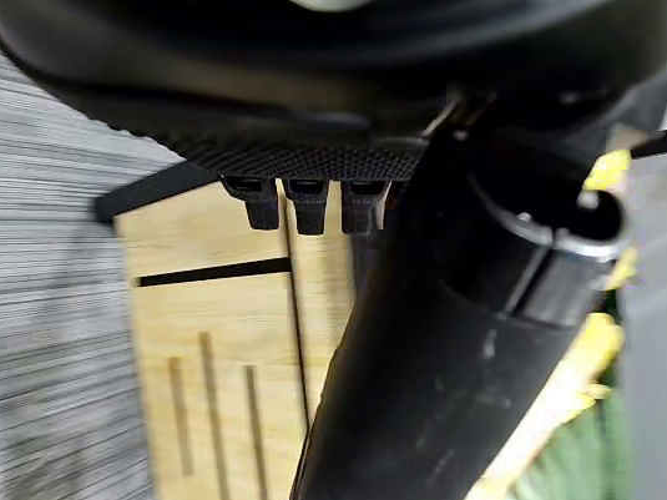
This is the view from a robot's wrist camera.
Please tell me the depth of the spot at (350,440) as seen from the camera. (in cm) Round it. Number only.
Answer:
7
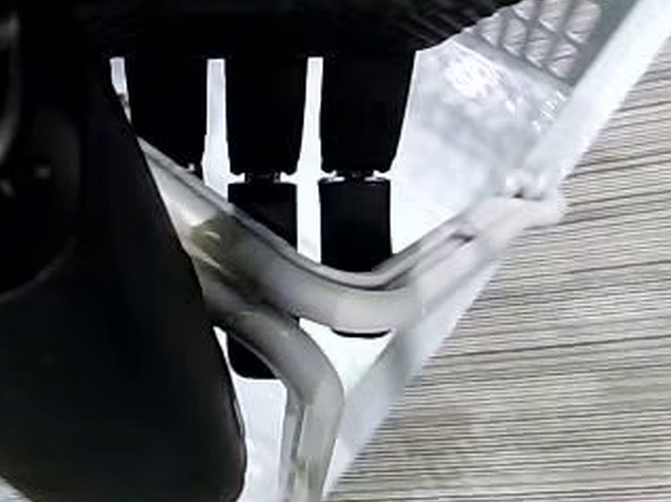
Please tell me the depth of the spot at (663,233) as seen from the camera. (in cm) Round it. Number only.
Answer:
64
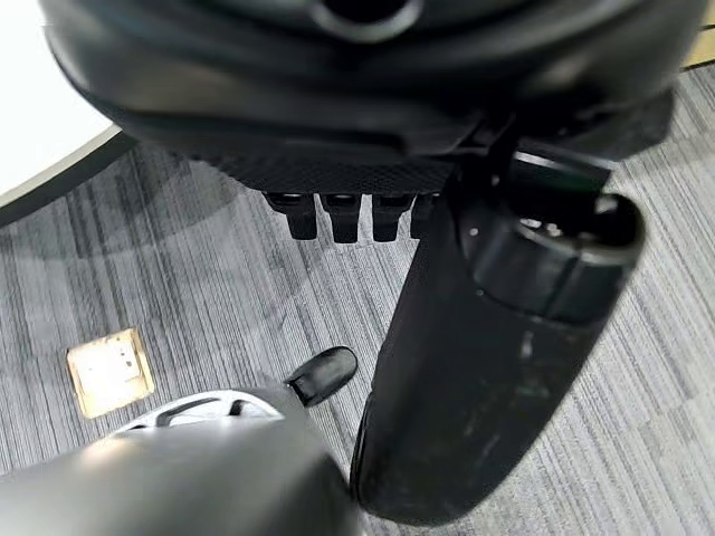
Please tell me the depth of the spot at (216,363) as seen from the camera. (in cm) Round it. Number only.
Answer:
59
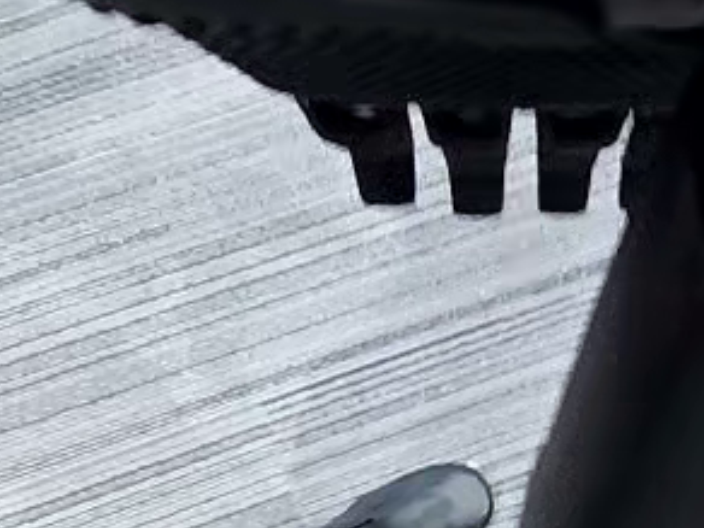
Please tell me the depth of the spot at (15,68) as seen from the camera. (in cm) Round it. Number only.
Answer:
71
